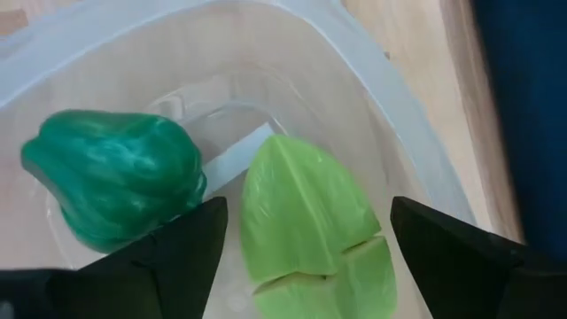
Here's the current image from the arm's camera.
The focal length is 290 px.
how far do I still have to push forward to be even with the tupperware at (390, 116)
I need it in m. 0.026
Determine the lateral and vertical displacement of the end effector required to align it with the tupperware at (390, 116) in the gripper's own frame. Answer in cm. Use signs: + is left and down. (-3.5, -3.2)
